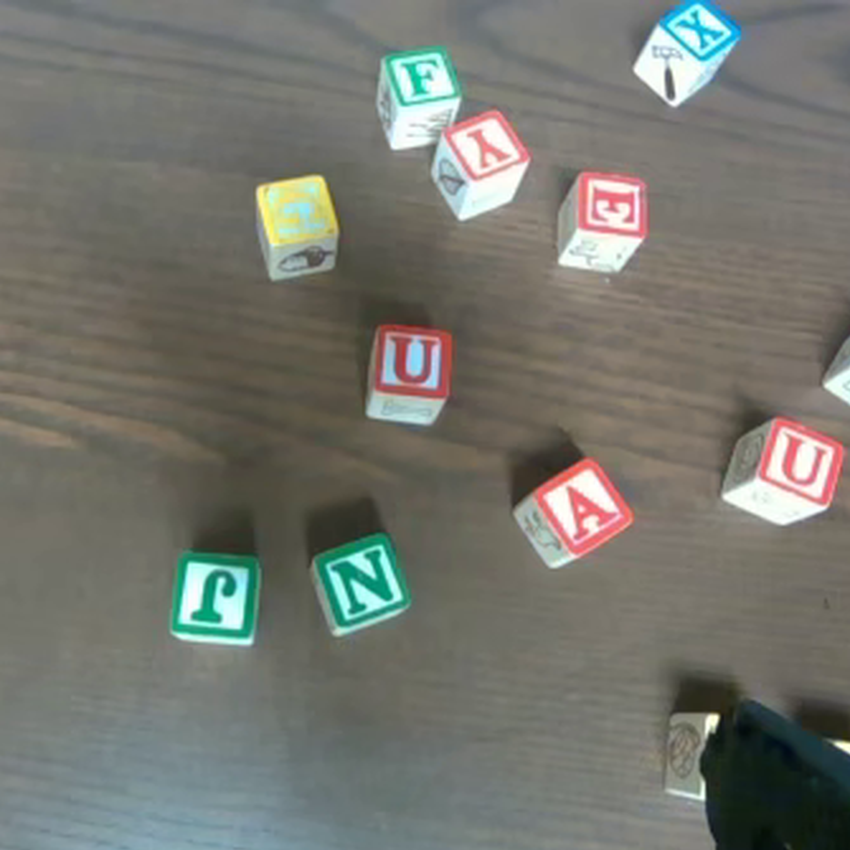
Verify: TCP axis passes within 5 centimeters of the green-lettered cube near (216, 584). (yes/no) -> no
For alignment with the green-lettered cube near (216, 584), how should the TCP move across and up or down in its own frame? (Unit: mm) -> 37 millimeters left, 102 millimeters down
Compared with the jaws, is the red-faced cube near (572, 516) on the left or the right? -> right
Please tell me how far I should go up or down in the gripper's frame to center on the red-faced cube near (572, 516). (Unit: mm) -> 87 millimeters down
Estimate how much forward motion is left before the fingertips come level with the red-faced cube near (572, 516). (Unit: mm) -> 203 millimeters
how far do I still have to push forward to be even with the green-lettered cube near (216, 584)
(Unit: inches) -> 7.1 inches
